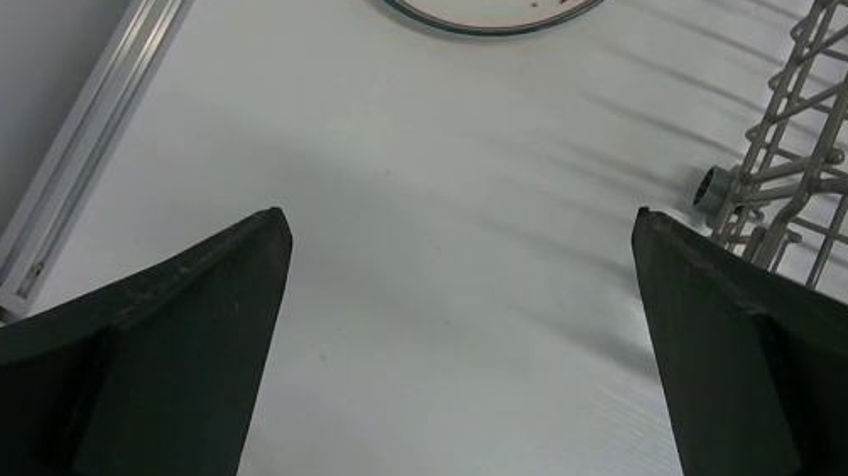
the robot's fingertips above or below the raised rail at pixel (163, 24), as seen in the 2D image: Below.
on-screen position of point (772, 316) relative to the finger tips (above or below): Below.
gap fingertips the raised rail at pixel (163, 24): 35.6 centimetres.
